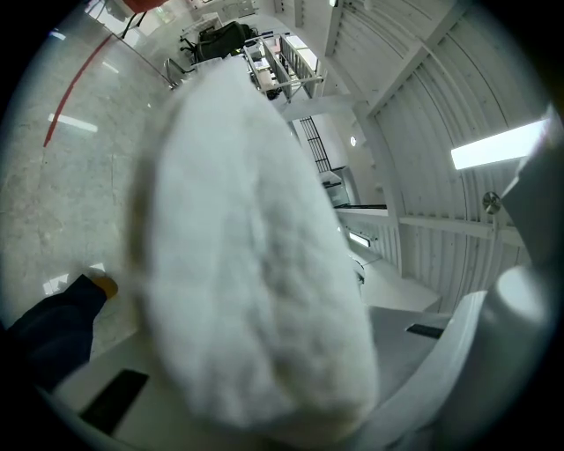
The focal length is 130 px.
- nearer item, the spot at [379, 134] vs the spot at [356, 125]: the spot at [379, 134]
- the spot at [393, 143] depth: 1.49 metres
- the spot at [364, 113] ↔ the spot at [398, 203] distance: 1.57 metres
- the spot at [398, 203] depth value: 1.71 metres
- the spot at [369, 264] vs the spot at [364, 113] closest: the spot at [364, 113]
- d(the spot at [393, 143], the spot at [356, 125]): 5.40 metres
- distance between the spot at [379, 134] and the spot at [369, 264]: 2.75 metres
